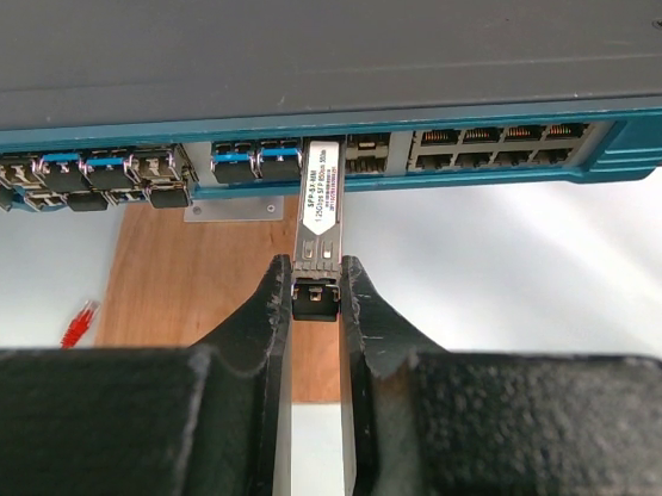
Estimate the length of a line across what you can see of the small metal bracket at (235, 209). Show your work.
True size ≈ 9.8 cm
Edge pixels: (185, 212), (282, 207)
Size in the image = √((282 - 185)² + (212 - 207)²) = 97 px
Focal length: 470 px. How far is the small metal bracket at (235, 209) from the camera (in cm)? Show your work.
Depth = focal length · true size / size in the image = 470 · 9.8 / 97 = 47.5 cm
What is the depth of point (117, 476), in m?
0.029
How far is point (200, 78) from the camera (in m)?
0.150
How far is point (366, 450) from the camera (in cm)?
6.3
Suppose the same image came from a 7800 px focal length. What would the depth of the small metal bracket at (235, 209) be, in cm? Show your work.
Depth = focal length · true size / size in the image = 7800 · 9.8 / 97 = 788.0 cm
